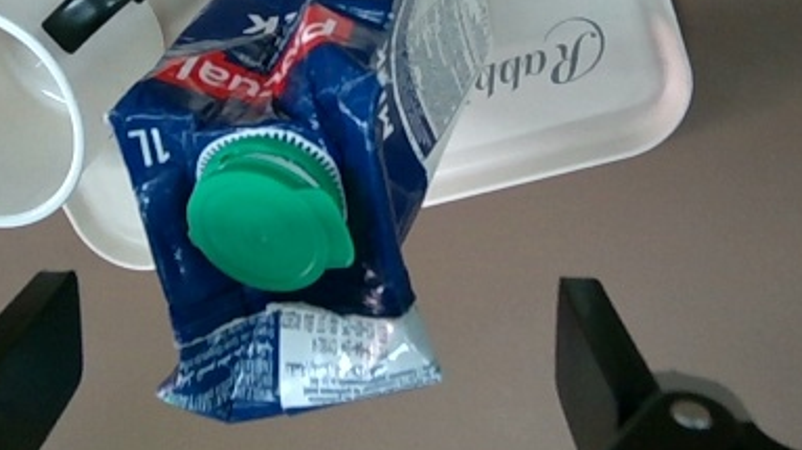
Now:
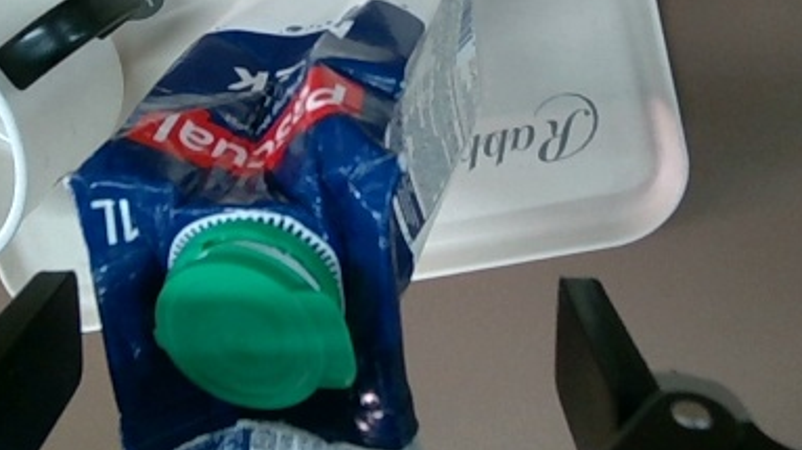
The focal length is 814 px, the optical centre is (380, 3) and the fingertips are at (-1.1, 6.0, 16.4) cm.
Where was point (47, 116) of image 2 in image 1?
[95, 75]
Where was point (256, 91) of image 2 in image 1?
[268, 33]
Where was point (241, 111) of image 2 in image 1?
[254, 51]
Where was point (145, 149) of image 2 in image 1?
[169, 86]
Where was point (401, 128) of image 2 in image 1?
[407, 59]
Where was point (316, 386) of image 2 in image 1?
[324, 267]
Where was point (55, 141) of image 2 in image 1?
[105, 96]
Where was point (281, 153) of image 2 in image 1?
[285, 81]
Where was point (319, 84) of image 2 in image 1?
[313, 20]
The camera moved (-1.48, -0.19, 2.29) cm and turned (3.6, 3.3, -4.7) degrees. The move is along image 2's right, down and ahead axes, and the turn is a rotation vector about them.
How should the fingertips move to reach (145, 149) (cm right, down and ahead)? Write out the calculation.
Same point in image 1: (169, 86)
Lens distortion: small
Without the rotation = (169, 86) rotated by (-3.6, -3.3, 4.7) degrees = (108, 120)
Parallax in x = 108 - 145 = -37 px
Pixels from centre = 108 - 380 = -272 px
Depth = (focal length * move right - pixels from centre * move ahead) / parallax = (814 * (-1.48) - (-272) * 2.29) / (-37) = (-1204.72 - (-622.88)) / (-37) = -581.84 / (-37) = 15.7 cm
Right of the camera = (x - centre x) * depth / focal length = (145 - 380) * 15.7 / 814 = -4.5 cm
Down from the camera = (y - centre y) * depth / focal length = (149 - 3) * 15.7 / 814 = 2.8 cm
From the fingertips = (right, down, depth) - fingertips = (-4.5, 2.8, 15.7) - (-1.1, 6.0, 16.4) = (-3.4, -3.2, -0.7) cm
If I closed now, would that point be between the fingertips? no
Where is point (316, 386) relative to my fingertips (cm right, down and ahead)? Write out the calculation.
Same point in image 1: (324, 267)
Lens distortion: small
Without the rotation = (324, 267) rotated by (-3.6, -3.3, 4.7) degrees = (251, 319)
Parallax in y = 319 - 386 = -67 px
Pixels from centre = 319 - 3 = 316 px
Depth = (focal length * move down - pixels from centre * move ahead) / parallax = (814 * (-0.19) - 316 * 2.29) / (-67) = (-154.66 - 723.64) / (-67) = -878.3 / (-67) = 13.1 cm
Right of the camera = (x - centre x) * depth / focal length = (316 - 380) * 13.1 / 814 = -1.0 cm
Down from the camera = (y - centre y) * depth / focal length = (386 - 3) * 13.1 / 814 = 6.2 cm
From the fingertips = (right, down, depth) - fingertips = (-1.0, 6.2, 13.1) - (-1.1, 6.0, 16.4) = (0.1, 0.2, -3.3) cm
If I closed now, would that point be between the fingertips? maybe
